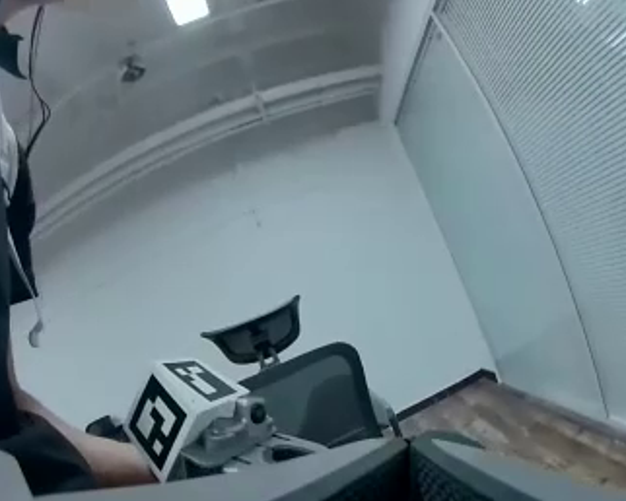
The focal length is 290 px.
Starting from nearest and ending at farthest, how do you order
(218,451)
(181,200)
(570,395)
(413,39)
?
1. (218,451)
2. (570,395)
3. (413,39)
4. (181,200)

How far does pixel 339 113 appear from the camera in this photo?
9.093 feet

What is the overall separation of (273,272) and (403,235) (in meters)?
1.135

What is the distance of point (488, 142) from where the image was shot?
1.320 meters

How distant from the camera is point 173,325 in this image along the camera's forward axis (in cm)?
258.6

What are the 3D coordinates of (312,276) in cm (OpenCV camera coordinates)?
(-1.2, 21.4, 248.8)

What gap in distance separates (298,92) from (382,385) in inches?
97.73

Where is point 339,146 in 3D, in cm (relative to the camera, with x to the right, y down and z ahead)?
(20.6, -94.9, 269.6)

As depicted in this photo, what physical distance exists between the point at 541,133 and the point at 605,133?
314mm

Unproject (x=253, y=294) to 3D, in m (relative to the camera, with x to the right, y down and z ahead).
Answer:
(-0.500, 0.355, 2.537)

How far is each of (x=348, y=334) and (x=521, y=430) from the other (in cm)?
148.7

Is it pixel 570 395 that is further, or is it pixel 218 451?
pixel 570 395

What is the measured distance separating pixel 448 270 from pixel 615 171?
5.630ft

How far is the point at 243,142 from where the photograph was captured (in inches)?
112.28

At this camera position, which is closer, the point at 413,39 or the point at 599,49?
the point at 599,49

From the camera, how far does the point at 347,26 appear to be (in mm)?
2405

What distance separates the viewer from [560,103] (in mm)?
798

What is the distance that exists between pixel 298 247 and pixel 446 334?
1452mm

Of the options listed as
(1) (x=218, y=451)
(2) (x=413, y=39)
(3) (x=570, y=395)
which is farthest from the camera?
(2) (x=413, y=39)

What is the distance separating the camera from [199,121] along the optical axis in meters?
2.387

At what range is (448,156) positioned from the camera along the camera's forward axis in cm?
180.1

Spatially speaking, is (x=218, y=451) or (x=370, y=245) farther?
(x=370, y=245)

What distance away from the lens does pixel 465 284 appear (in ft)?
6.946
